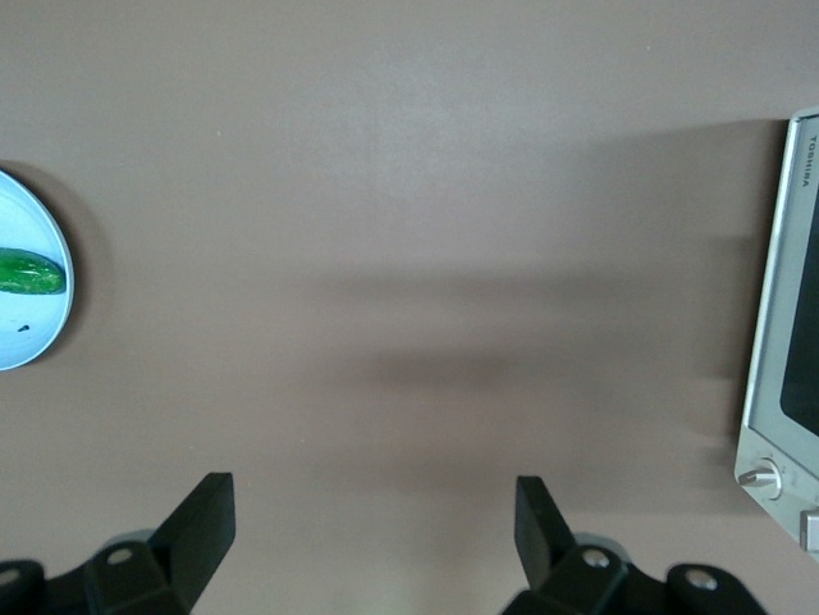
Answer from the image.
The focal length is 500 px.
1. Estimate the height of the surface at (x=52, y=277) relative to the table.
The surface at (x=52, y=277) is 2.2 centimeters above the table.
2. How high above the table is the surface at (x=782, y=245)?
Relative to the table, the height of the surface at (x=782, y=245) is 3.6 centimeters.
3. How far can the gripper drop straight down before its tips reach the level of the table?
The tool tip's height over the table is 36.6 centimeters.
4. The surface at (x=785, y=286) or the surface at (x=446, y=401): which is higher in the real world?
The one that's higher is the surface at (x=785, y=286).
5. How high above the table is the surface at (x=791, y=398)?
The surface at (x=791, y=398) is 7.8 centimeters above the table.
